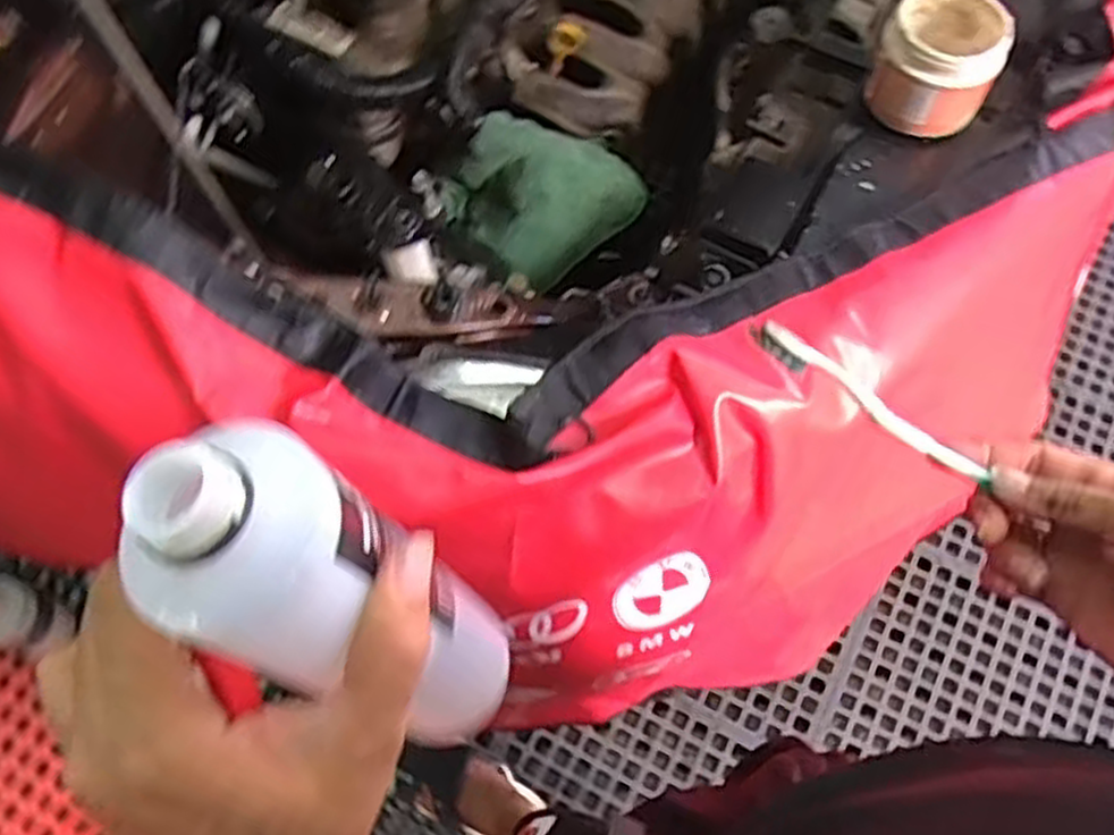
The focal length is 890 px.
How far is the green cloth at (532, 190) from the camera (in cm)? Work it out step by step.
Opposite edges: (481, 120), (636, 219)
Real span ≈ 18.5 cm
Span in the image = √((636 − 481)² + (219 − 120)²) = 184 px
Depth = focal length × real span / span in the image = 890 × 18.5 / 184 = 89.5 cm
